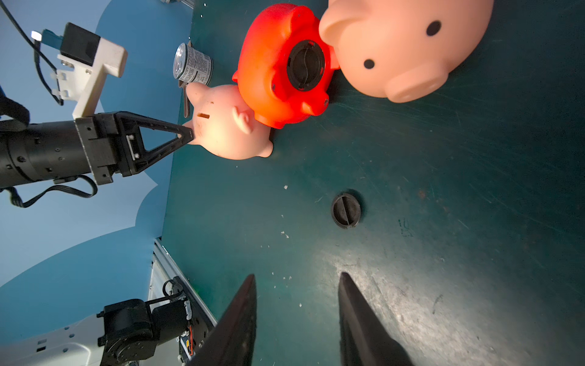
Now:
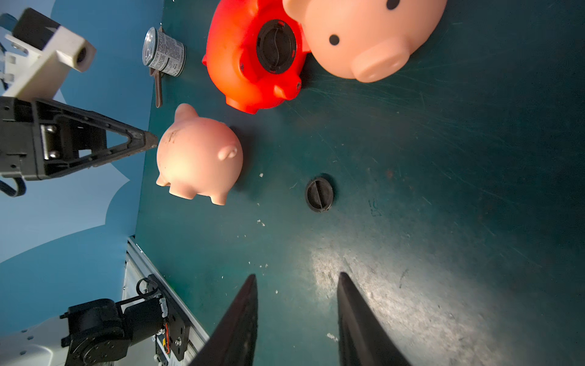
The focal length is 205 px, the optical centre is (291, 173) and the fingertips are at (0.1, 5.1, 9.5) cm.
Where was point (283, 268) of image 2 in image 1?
[307, 282]
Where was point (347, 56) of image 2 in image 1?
[382, 79]
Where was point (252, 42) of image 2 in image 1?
[283, 63]
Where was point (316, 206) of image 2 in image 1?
[342, 222]
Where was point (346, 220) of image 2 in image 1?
[374, 238]
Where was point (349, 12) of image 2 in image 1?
[386, 38]
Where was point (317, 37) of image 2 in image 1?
[351, 61]
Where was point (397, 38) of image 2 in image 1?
[435, 62]
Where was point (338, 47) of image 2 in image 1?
[372, 71]
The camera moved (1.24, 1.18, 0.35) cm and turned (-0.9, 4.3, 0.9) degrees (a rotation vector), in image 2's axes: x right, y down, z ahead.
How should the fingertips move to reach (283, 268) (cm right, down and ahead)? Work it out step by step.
In image 1: (307, 282)
Lens distortion: small
Corrected for the turn = (307, 282) rotated by (0.9, -4.3, -0.9) degrees = (293, 277)
Parallax in x = 293 - 283 = 10 px
Pixels from centre = 293 - 291 = 2 px
Depth = (focal length · move right - pixels from centre · move ahead) / parallax = (205 · 1.24 - 2 · 0.35) / 10 = (254.2 - 0.7) / 10 = 253.5 / 10 = 25.4 cm
Right of the camera ≈ -1.0 cm
Down from the camera ≈ 11.0 cm
Offset = (right, down, depth) - fingertips = (-1.0, 11.0, 25.4) - (0.1, 5.1, 9.5) = (-1.1, 5.9, 15.9) cm
Would the fingertips close on that exact spot? no
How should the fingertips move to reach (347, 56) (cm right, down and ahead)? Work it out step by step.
In image 1: (382, 79)
Lens distortion: small, but non-square pixels can throw off triangulation
Depth ≈ 14.7 cm
Right of the camera ≈ 4.0 cm
Down from the camera ≈ -7.8 cm
Offset = (right, down, depth) - fingertips = (4.0, -7.8, 14.7) - (0.1, 5.1, 9.5) = (3.9, -12.9, 5.2) cm
Would the fingertips close on that exact spot? no
